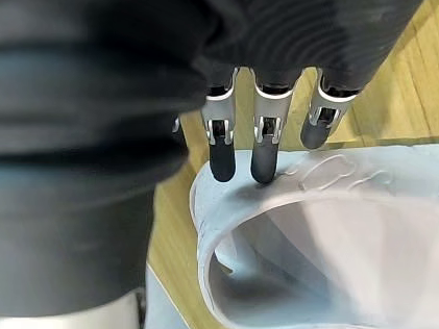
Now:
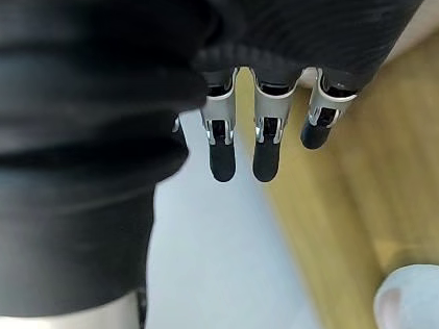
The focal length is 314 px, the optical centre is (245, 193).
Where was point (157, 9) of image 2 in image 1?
on the gripper
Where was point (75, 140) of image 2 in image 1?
on the gripper
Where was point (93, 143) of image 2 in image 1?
on the gripper
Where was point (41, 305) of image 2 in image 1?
on the gripper
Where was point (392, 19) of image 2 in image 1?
on the gripper
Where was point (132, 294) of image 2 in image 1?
on the gripper
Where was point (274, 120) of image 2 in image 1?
on the gripper
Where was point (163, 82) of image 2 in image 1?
on the gripper
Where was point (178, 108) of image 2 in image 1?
on the gripper
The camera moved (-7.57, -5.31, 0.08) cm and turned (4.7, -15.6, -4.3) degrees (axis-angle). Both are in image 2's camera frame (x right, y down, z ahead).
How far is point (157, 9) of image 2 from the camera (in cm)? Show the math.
In image 1: it moves with the camera, so can't triangulate
Depth ≈ 4.6 cm
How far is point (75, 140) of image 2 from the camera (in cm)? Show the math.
In image 1: it moves with the camera, so can't triangulate
Depth ≈ 4.7 cm
